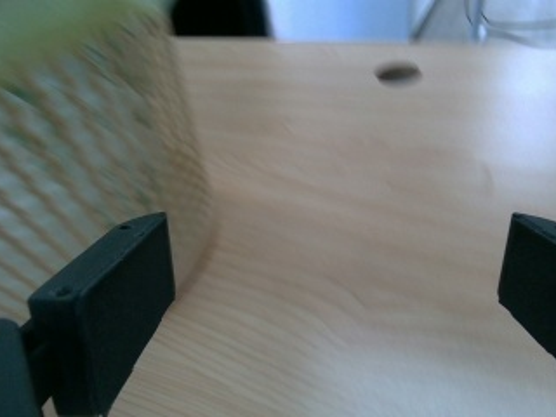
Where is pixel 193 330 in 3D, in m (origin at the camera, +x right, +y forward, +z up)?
(-0.052, 0.241, -0.077)

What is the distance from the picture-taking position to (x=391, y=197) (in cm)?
28.5

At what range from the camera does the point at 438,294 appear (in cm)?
22.1

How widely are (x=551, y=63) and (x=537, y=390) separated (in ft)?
1.13

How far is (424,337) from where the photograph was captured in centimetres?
20.5

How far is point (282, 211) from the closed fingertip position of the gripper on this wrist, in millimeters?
188

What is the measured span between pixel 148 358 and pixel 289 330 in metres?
0.09

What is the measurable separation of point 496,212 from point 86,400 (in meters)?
0.26

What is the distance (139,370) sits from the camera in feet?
0.75

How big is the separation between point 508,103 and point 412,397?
285 mm

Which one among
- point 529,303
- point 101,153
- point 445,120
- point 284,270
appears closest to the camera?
point 529,303

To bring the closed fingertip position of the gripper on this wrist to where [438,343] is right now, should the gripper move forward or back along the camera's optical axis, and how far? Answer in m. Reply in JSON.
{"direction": "forward", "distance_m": 0.090}

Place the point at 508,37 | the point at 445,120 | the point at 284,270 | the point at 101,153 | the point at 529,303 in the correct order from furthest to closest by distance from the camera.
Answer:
the point at 508,37 > the point at 445,120 > the point at 284,270 > the point at 101,153 > the point at 529,303

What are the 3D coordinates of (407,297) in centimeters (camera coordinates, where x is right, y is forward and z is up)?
(7.8, 22.4, -5.4)

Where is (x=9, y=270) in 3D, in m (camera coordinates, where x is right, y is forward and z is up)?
(-0.125, 0.183, -0.029)

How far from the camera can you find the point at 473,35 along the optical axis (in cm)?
164.0

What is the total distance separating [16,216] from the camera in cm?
17.2

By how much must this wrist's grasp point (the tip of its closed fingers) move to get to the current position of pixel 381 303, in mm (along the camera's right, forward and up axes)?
(47, 114, -51)

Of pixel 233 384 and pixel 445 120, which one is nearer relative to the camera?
pixel 233 384

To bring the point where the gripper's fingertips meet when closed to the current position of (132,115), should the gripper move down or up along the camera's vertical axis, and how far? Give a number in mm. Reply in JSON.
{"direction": "up", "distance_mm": 53}

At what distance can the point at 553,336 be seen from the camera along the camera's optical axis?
3.11 inches

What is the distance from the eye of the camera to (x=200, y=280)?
269 mm

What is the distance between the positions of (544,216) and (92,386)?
276 mm

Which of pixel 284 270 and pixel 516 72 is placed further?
pixel 516 72

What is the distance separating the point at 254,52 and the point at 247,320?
0.42 m

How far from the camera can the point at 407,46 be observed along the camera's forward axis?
0.46m
